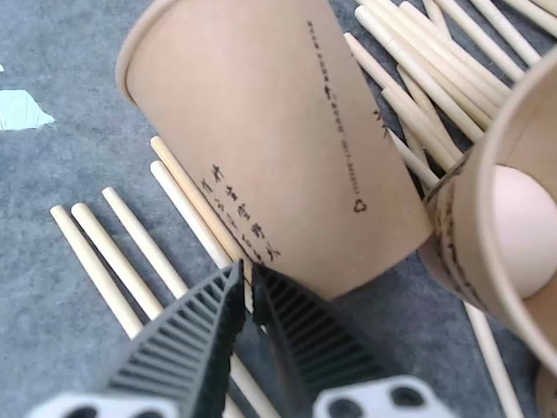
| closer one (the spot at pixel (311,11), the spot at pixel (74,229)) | The spot at pixel (311,11). |
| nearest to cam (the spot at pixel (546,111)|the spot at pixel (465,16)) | The spot at pixel (546,111). |
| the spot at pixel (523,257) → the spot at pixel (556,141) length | 44 millimeters. |
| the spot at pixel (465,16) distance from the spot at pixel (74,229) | 190 millimeters. |
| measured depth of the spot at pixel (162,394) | 76 millimeters. |
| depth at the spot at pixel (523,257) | 152 millimeters. |
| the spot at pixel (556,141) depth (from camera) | 145 millimeters. |
